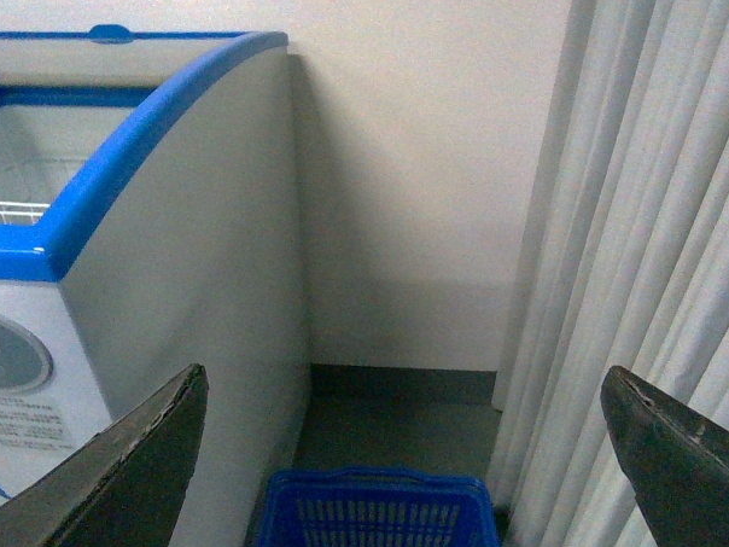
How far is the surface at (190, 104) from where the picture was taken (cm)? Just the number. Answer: 40.6
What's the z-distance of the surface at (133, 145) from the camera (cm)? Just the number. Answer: 33.4
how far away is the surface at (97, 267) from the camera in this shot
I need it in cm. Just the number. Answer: 30.7
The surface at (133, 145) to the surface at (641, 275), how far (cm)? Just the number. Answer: 45.6
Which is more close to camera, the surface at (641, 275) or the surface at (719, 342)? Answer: surface at (719, 342)
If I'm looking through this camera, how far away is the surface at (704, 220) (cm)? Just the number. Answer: 37.8
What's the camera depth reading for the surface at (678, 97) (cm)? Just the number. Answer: 40.7
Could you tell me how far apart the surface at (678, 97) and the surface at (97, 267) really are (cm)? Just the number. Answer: 47.5
